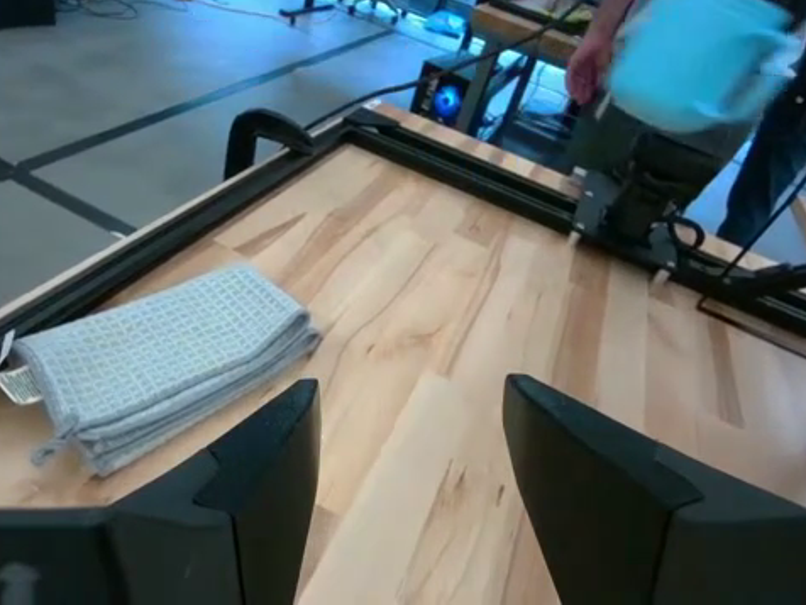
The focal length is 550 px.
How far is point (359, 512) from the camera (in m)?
0.324
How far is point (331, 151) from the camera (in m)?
0.680
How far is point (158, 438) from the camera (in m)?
0.321
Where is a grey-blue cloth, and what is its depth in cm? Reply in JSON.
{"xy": [141, 366], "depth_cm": 33.9}
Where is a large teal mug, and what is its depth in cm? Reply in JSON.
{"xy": [698, 78], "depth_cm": 41.1}
